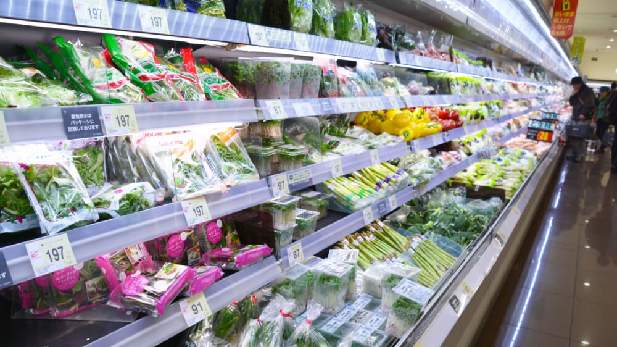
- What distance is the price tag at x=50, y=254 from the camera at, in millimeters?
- 994 millimeters
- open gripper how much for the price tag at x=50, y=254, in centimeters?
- 9.2 centimeters
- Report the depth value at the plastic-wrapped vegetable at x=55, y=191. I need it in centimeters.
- 108.0 centimeters
